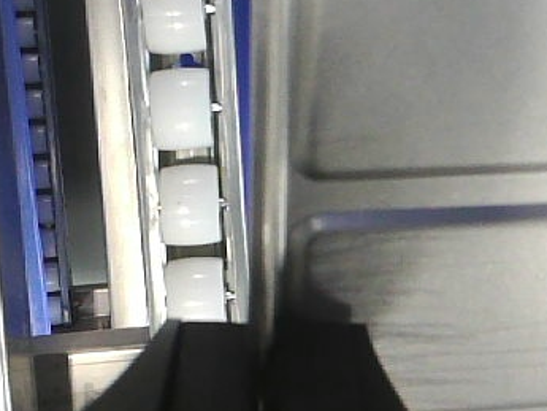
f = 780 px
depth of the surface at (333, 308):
12.8 centimeters
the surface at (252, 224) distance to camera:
11.9 centimeters
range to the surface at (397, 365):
13.5 centimeters
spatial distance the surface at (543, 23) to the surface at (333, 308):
5.4 centimeters
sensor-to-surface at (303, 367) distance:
9.9 centimeters
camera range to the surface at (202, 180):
29.1 centimeters
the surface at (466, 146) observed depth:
12.2 centimeters
